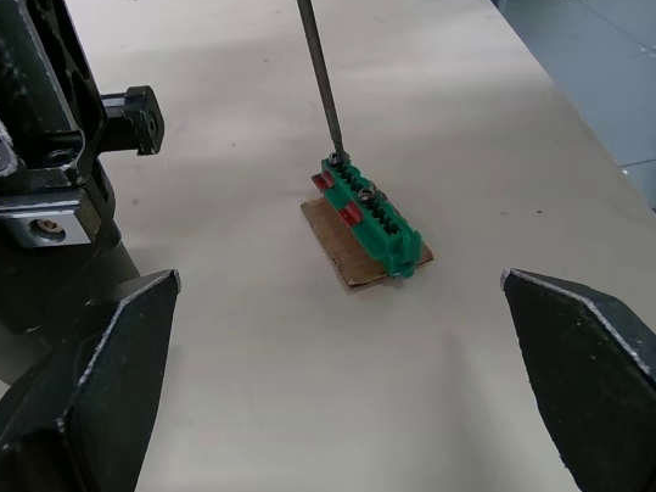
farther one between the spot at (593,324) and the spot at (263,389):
spot at (263,389)
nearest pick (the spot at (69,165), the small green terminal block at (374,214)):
spot at (69,165)
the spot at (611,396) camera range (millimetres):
68
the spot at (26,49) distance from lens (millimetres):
71
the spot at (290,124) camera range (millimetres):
189
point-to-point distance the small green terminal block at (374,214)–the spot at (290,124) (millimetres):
66
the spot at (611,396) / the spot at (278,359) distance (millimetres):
75
